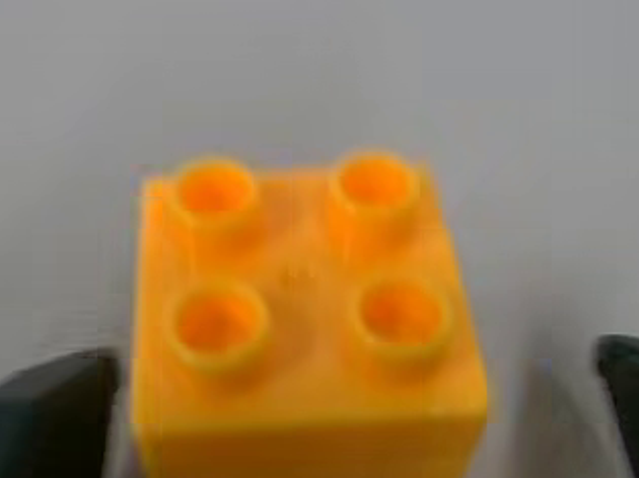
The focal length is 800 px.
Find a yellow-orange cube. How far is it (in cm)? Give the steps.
Pixel: (313, 395)
Edges: (132, 373), (480, 355)
Apparent size = √((480 - 132)² + (373 - 355)²) = 348 px
Physical size ≈ 3.4 cm
Distance = focal length × physical size / apparent size = 800 × 3.4 / 348 = 7.8 cm
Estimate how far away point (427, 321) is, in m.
0.078
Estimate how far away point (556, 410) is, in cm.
11.6
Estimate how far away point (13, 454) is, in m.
0.070
